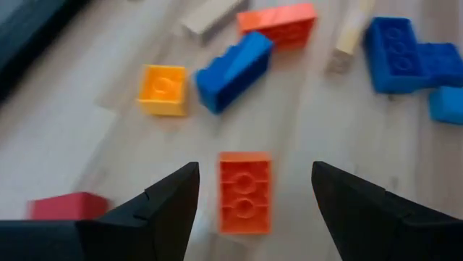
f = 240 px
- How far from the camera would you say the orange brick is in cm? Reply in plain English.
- Close to 13.9 cm.
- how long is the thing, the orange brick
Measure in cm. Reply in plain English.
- Probably 4.7 cm.
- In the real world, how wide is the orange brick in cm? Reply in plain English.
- 3.0 cm wide.
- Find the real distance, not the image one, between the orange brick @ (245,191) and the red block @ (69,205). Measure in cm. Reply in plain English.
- About 10.0 cm apart.
